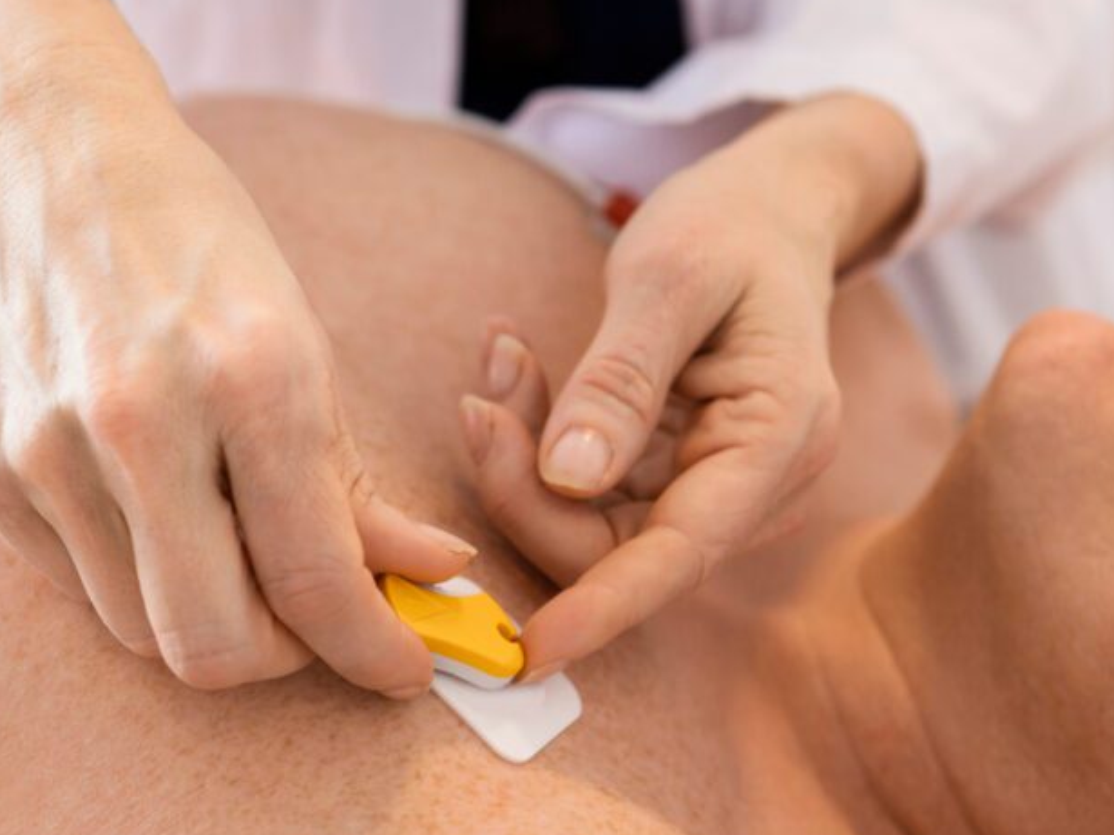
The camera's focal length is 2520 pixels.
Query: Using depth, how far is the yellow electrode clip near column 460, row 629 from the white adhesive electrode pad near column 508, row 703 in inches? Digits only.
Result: 1.2
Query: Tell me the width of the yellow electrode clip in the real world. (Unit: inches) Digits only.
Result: 0.8
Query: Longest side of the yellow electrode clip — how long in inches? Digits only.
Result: 1.5
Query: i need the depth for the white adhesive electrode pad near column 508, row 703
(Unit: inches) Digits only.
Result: 22.8
